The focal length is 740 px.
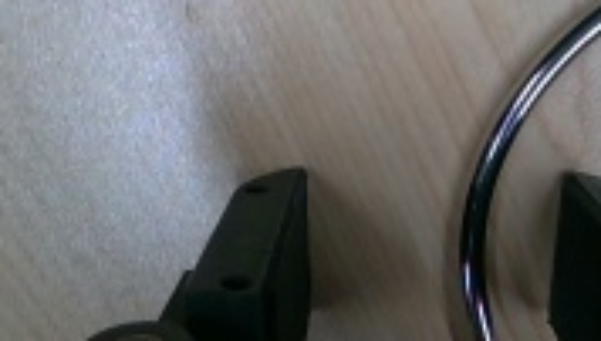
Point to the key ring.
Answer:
[474, 221]

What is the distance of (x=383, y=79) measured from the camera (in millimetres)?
99

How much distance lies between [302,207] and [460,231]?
0.023 metres

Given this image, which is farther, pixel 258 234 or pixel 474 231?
pixel 474 231

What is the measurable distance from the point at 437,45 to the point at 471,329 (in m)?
0.043

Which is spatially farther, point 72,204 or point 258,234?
point 72,204

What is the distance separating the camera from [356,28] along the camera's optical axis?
0.319ft

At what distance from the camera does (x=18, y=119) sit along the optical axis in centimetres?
10.5

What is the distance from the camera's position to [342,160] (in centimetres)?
10.3

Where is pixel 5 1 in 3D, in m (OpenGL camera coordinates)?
(-0.038, 0.022, -0.100)

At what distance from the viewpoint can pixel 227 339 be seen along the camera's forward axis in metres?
0.070

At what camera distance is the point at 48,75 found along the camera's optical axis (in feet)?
0.337

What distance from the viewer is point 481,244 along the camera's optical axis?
0.102m

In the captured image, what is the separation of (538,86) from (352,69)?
25mm

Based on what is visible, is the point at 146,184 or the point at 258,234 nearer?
the point at 258,234

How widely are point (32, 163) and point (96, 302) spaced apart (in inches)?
0.89

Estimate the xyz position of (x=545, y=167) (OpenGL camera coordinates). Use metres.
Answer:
(0.035, 0.000, -0.100)

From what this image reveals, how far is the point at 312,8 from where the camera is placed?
0.318 feet
